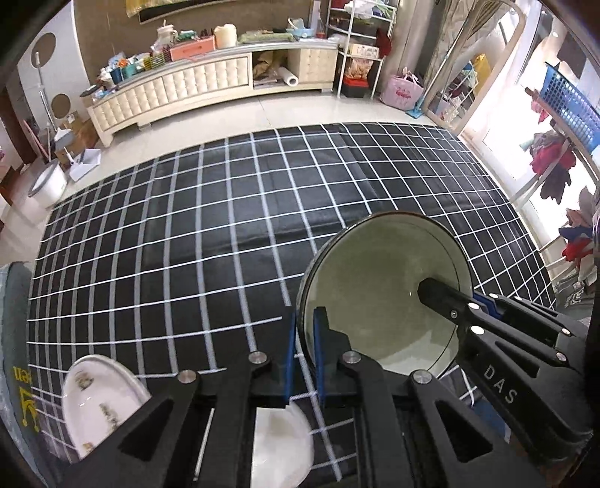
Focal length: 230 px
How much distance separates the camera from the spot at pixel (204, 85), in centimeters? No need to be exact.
103 centimeters
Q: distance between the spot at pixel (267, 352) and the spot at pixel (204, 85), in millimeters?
1532 millimeters
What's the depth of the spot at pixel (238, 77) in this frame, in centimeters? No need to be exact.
107 centimeters
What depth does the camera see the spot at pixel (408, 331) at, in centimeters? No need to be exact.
13 centimeters
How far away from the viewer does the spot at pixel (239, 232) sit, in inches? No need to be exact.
12 inches
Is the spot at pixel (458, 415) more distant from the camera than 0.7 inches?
yes
